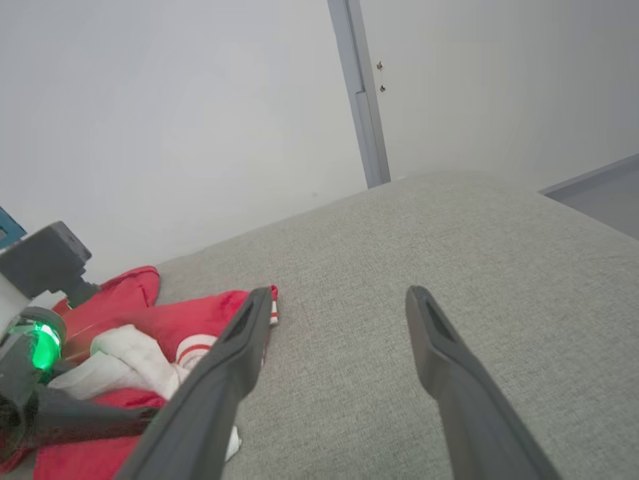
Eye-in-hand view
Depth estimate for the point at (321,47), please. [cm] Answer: The camera is 48.1 cm from the point at (321,47).
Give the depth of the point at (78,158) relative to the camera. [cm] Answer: It's roughly 45.6 cm from the lens.
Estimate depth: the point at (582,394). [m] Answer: Estimated at 0.166 m.
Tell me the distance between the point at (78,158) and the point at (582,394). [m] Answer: Around 0.591 m.
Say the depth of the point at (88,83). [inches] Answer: 16.5 in from the camera.
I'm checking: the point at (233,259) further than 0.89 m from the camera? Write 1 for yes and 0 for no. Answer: 0
